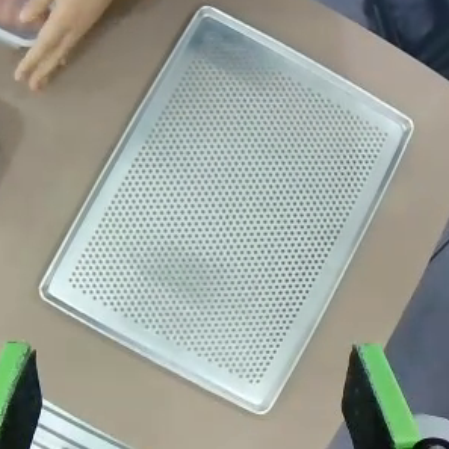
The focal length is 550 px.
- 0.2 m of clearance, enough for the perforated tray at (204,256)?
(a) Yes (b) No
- (b)
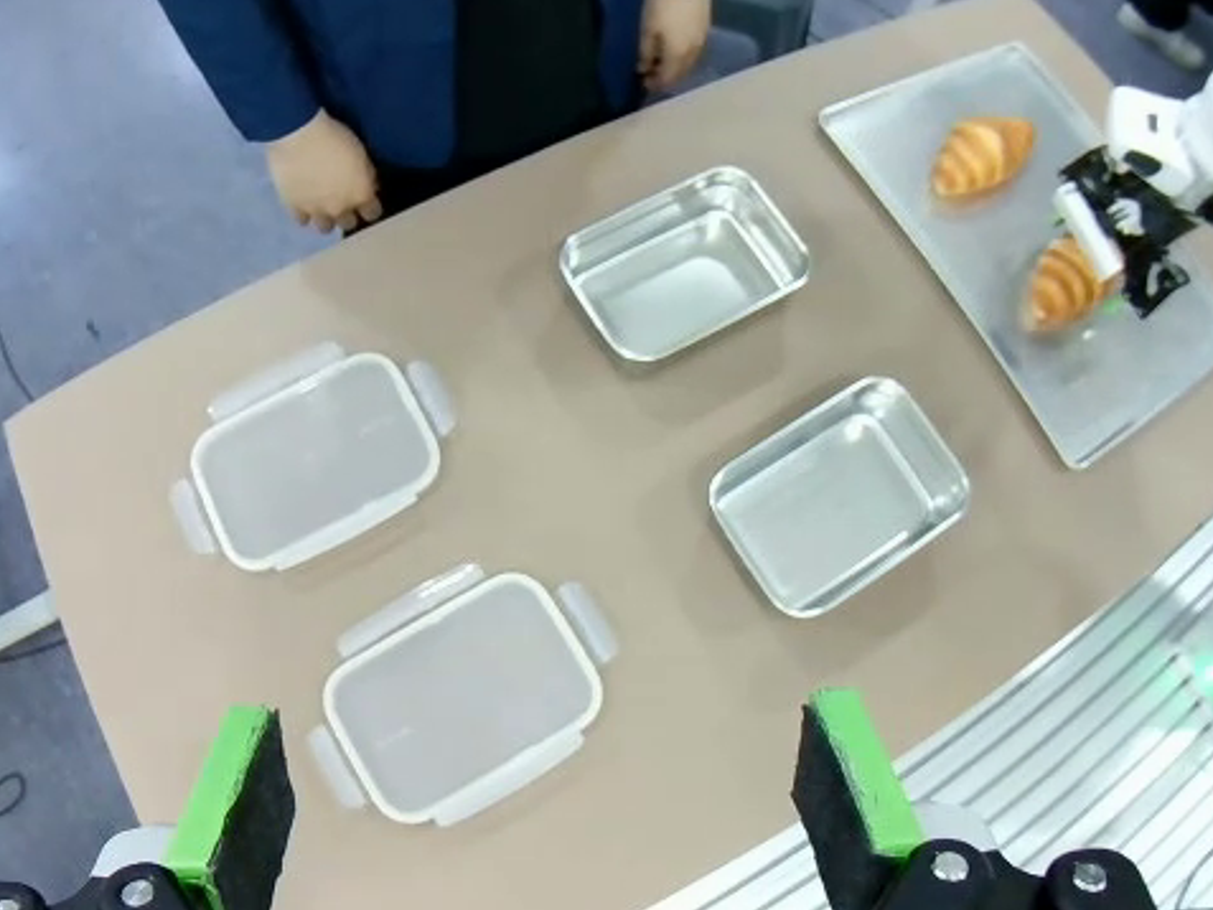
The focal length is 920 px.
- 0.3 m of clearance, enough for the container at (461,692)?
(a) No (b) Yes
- (b)
